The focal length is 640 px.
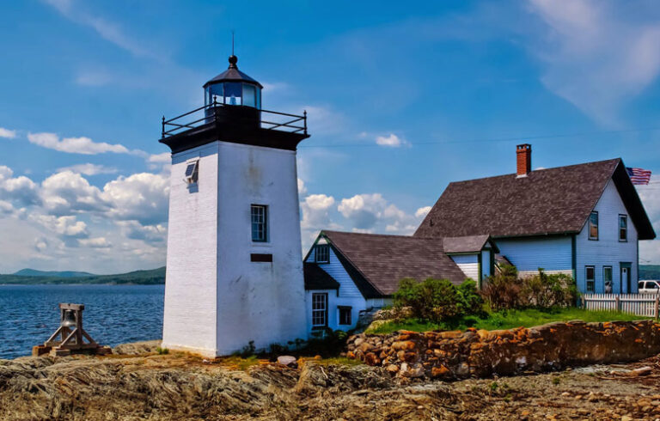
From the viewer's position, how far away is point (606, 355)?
21391 millimetres

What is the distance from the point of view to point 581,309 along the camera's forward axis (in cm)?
2388

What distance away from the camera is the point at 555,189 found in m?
29.4

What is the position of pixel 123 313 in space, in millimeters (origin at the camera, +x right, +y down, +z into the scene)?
(-18761, 9322, 58312)

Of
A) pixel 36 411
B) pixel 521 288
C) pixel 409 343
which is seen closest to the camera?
pixel 36 411

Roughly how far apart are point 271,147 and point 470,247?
31.1 ft

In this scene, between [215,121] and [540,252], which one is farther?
[540,252]

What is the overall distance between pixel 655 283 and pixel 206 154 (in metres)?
29.8

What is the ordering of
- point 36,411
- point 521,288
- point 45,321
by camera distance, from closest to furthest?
point 36,411
point 521,288
point 45,321

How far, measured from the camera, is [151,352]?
20.7 m

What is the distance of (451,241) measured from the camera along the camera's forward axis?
87.4 feet

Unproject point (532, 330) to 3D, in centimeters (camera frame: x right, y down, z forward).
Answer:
(623, 369, 1978)

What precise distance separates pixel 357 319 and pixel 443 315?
9.18 feet

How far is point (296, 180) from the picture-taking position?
20875mm

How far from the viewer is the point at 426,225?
108 feet

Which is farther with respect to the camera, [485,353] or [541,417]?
[485,353]

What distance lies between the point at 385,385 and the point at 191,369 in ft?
17.1

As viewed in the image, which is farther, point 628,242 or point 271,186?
point 628,242

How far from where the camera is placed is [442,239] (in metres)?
27.4

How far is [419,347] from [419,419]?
12.2 ft

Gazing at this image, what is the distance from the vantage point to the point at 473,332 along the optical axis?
747 inches

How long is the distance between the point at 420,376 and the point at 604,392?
4.92 meters

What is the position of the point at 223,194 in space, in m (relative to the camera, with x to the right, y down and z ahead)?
(-3.16, -0.47, 18.98)
